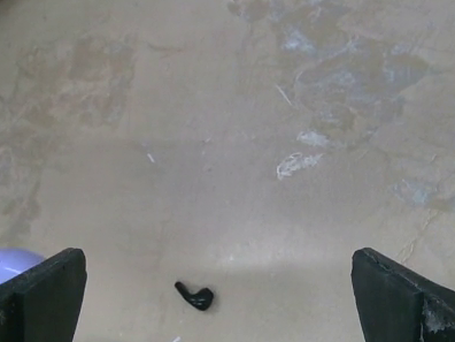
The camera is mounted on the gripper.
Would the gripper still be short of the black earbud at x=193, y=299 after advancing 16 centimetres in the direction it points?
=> nope
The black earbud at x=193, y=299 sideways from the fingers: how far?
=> left by 1.8 centimetres
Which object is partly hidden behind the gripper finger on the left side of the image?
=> A smooth lavender object is partly hidden behind the left gripper finger.
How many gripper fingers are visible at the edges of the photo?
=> Two gripper fingers.
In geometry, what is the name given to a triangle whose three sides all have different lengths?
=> A triangle whose three sides all have different lengths is called a scalene triangle.
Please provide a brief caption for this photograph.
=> A gripper above a worn, stained surface
